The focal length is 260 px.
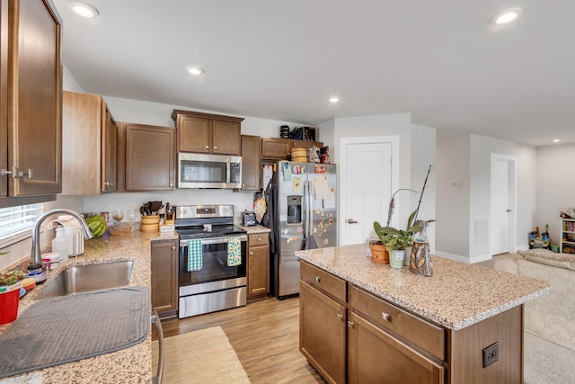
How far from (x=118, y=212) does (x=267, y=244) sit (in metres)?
1.82

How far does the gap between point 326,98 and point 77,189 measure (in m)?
2.59

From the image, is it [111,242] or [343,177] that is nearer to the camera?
[111,242]

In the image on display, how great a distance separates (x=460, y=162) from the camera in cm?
520

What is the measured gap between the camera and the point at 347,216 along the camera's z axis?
3881mm

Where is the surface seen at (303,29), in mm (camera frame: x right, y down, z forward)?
(107, -1106, 1802)

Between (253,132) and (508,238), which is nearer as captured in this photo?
(253,132)

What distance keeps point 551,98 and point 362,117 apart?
2.14 meters

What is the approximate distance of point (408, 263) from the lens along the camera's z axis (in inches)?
68.7

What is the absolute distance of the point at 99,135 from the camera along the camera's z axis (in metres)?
2.08

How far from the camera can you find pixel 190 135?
10.5 feet

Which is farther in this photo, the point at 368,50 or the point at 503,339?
the point at 368,50

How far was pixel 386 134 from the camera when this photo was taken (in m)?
3.78

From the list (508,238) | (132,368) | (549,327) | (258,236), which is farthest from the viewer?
(508,238)

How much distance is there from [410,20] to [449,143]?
4.50m

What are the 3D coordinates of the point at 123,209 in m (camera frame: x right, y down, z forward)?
(-1.99, 0.21, 3.21)

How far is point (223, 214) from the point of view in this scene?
3.64 meters

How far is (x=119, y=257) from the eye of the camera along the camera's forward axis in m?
1.96

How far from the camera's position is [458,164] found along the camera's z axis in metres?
5.23

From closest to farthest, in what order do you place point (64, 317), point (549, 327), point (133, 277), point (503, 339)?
point (64, 317) → point (503, 339) → point (133, 277) → point (549, 327)

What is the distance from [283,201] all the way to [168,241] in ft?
4.61

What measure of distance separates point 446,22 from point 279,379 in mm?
2743

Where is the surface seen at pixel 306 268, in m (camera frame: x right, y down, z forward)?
(0.15, 0.60, 2.06)
